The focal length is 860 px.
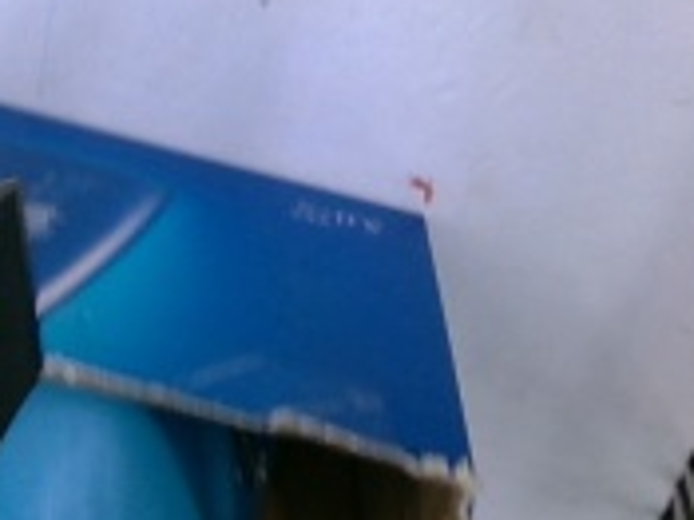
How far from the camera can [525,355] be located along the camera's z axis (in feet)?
1.206

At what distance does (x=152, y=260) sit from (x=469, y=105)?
0.146m

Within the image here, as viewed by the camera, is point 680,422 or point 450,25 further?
point 680,422

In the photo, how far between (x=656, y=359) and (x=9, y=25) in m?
0.292

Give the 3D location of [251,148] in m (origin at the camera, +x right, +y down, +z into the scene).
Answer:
(-0.037, -0.043, 0.331)

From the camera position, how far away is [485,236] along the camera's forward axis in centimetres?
34.6

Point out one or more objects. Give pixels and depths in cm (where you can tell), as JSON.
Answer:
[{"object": "box", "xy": [200, 295], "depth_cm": 22.6}, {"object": "bottle", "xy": [109, 518]}]

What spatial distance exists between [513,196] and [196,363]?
18.3 cm

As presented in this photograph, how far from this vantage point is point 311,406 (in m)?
0.191

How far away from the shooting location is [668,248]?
1.145ft

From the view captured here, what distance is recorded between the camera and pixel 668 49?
31.8cm

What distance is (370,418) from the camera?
19.4cm

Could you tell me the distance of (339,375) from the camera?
0.209 metres

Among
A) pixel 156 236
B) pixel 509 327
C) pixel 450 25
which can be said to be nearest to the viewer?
pixel 156 236

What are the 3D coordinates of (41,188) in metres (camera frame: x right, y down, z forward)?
(-0.091, -0.021, 0.254)

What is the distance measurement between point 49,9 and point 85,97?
0.112 ft

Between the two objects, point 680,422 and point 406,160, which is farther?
point 680,422

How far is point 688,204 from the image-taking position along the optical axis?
34.2cm
